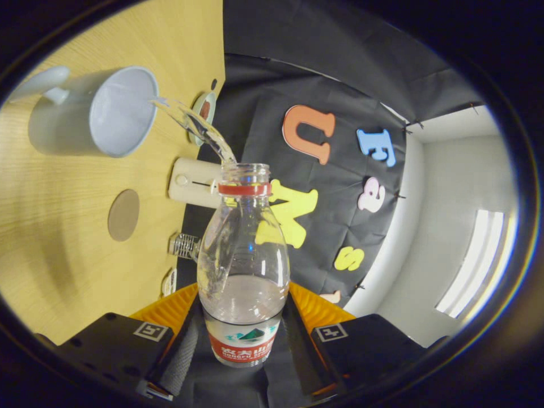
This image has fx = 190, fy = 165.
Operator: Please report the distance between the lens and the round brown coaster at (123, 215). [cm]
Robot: 25.4 cm
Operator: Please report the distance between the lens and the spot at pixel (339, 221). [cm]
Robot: 106.9 cm
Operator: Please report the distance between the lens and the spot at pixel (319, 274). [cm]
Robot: 112.5 cm
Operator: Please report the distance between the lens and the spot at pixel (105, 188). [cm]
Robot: 19.1 cm
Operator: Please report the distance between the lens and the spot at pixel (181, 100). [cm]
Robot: 34.8 cm
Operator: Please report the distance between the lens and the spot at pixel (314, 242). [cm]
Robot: 104.0 cm
